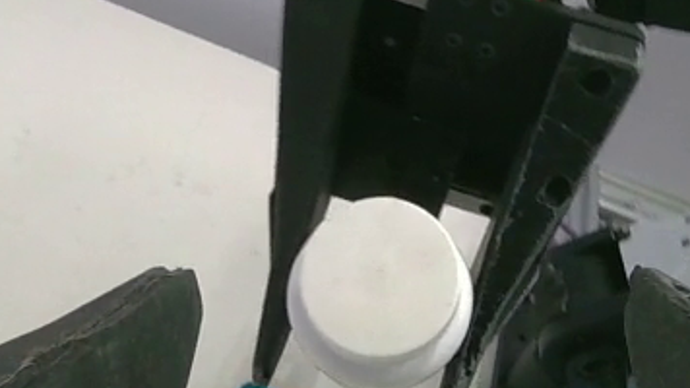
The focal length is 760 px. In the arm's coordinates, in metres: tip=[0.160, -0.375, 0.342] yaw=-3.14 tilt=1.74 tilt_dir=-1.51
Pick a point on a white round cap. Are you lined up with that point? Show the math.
White round cap: pixel (378, 291)
Where the gripper would land if lowered vertically: below the image
Error right in the image ≈ 0.000 m
Error up in the image ≈ 0.018 m
Image right, in the arm's axes = (cos(yaw), sin(yaw)) = (cos(-3.14), sin(-3.14)) = (-1.000, -0.002)
Image up, in the arm's axes = (-sin(yaw), cos(yaw)) = (0.002, -1.000)
Move = error right × image right + error up × image up = 0.000 × (-1.000, -0.002) + 0.018 × (0.002, -1.000) = (0.000, -0.018) m
New position = tip + move = (0.160, -0.375) + (0.000, -0.018) = (0.160, -0.393) m
Distance to move = √(0.000² + (-0.018)²) = 0.018 m
Lined up (within 0.02 m)? 0.018 < 0.02, so yes
